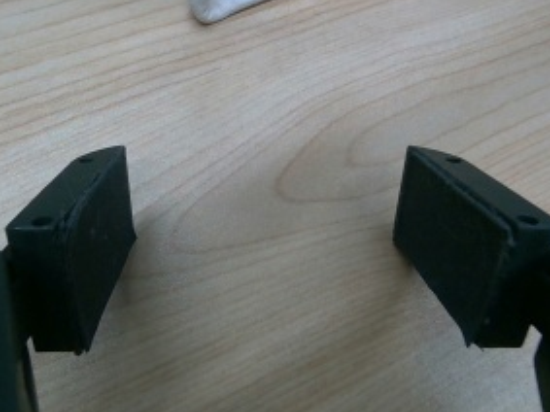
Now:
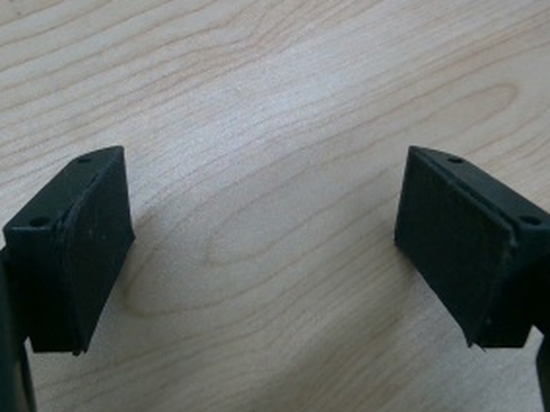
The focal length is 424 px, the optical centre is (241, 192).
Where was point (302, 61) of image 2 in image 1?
[425, 6]
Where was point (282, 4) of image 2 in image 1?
out of view
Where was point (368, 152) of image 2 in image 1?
[489, 87]
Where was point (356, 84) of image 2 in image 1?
[476, 29]
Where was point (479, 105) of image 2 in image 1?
out of view
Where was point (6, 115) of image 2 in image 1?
[161, 31]
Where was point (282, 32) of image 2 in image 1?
out of view
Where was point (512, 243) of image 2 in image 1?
on the gripper
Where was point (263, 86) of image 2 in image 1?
[390, 24]
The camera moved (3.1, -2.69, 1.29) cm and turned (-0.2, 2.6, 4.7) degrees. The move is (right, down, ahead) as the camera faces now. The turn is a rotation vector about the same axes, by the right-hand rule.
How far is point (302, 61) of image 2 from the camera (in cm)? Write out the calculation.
Same point in image 1: (425, 6)
Lens distortion: small
Corrected for the turn = (425, 6) rotated by (0.2, -2.6, -4.7) degrees = (387, -6)
Disparity in x = 387 − 302 = 85 px
Pixels from centre = 387 − 241 = 146 px
Depth = (focal length × move right − pixels from centre × move ahead) / disparity = (424 × 3.1 − 146 × 1.29) / 85 = (1314.4 − 188.34) / 85 = 1126.06 / 85 = 13.2 cm
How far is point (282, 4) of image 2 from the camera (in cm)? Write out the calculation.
Same point in image 1: out of view, so can't triangulate
Depth ≈ 13.9 cm
